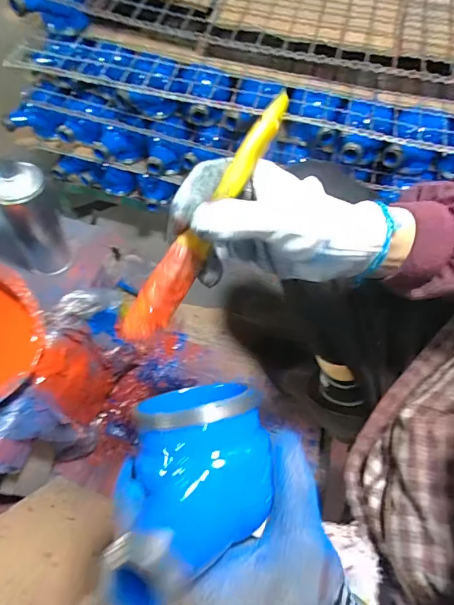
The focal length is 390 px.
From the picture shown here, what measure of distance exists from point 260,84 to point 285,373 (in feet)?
1.686

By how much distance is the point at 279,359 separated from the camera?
2.573 ft

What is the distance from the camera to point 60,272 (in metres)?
0.576

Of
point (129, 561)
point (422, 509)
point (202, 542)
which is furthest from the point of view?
point (422, 509)

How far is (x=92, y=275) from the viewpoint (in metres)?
0.605

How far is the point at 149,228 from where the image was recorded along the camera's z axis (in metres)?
0.989

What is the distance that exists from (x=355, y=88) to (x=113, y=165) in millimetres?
459

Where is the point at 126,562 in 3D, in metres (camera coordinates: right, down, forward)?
(-0.038, 0.097, 0.140)

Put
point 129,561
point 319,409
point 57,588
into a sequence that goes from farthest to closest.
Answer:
point 319,409 > point 57,588 > point 129,561

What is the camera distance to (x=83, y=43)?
0.669m

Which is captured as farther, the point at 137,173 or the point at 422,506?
the point at 137,173

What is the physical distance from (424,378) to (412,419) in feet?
0.215

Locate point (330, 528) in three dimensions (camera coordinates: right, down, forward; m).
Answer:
(0.103, 0.229, 0.394)

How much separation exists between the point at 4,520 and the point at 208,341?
1.518 feet

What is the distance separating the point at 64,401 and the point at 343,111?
608 mm

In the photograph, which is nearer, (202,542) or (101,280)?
(202,542)

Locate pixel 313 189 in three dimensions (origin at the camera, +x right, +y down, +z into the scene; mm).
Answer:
(59, -78, 274)

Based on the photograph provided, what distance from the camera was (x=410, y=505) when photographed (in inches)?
13.64

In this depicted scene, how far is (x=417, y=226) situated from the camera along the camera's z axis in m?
0.289

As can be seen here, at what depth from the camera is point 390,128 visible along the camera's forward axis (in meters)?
0.624

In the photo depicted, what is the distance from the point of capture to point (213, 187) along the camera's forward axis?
253 millimetres

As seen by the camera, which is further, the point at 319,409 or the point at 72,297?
the point at 319,409

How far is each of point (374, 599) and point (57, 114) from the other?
83.9 centimetres
